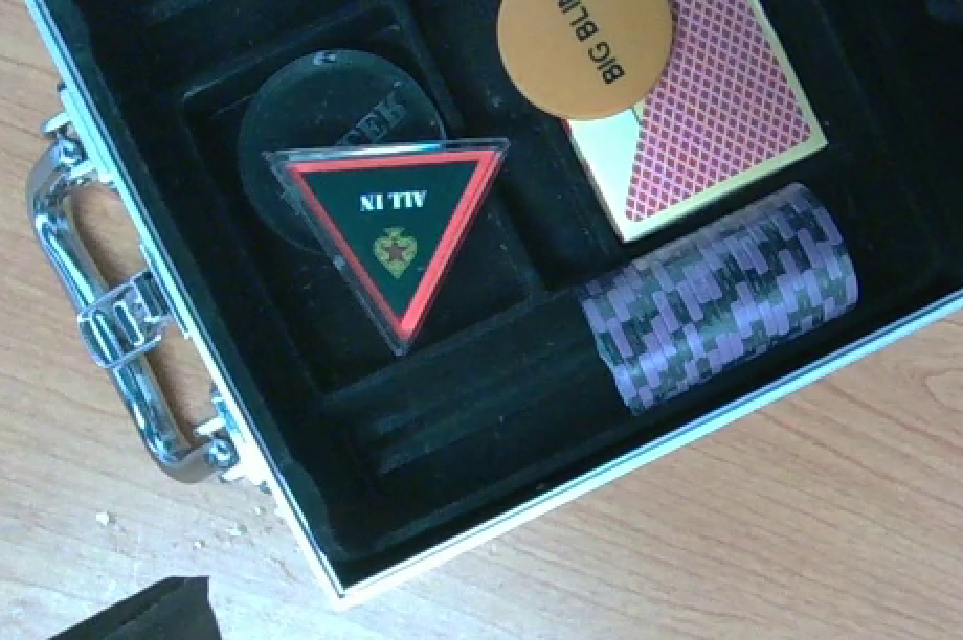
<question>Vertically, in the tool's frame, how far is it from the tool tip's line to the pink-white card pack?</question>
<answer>1.1 inches up</answer>
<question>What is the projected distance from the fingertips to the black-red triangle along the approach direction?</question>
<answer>about 6.2 inches</answer>
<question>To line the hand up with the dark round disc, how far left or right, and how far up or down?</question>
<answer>3.2 inches left, then 1.2 inches up</answer>
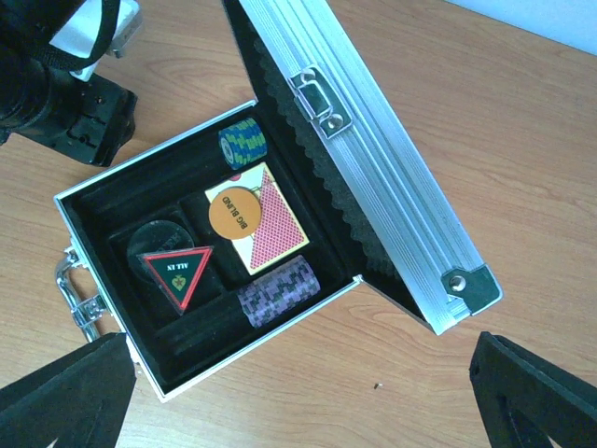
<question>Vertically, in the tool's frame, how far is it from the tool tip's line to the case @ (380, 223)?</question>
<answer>0.4 inches up</answer>
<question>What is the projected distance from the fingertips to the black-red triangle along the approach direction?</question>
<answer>about 8.4 inches</answer>
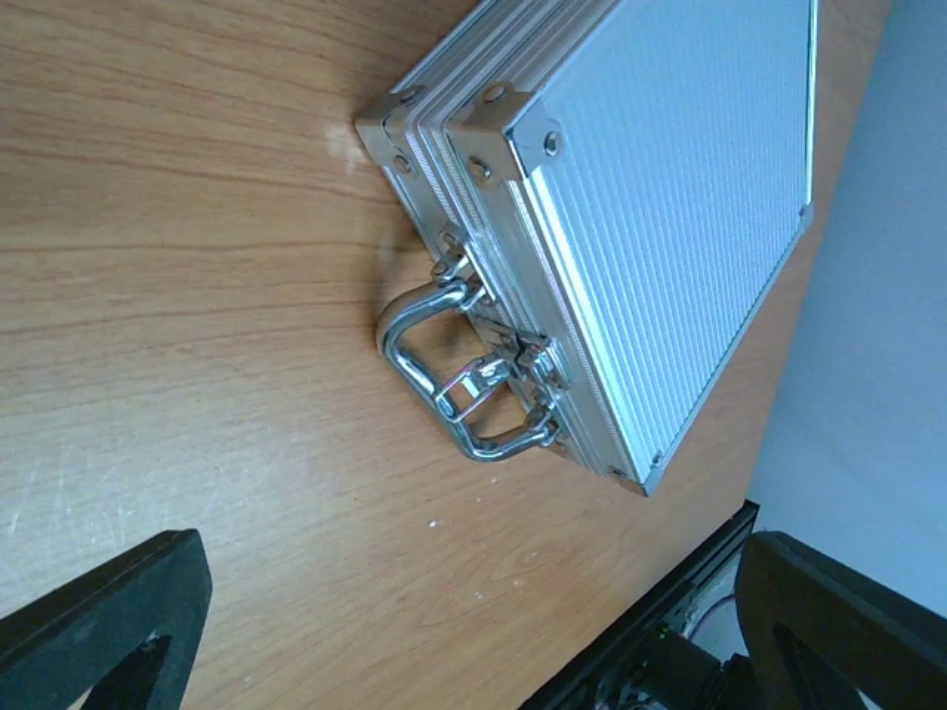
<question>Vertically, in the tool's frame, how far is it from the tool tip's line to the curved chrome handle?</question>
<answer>0.4 inches up</answer>
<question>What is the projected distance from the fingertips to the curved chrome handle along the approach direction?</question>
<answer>about 4.4 inches</answer>
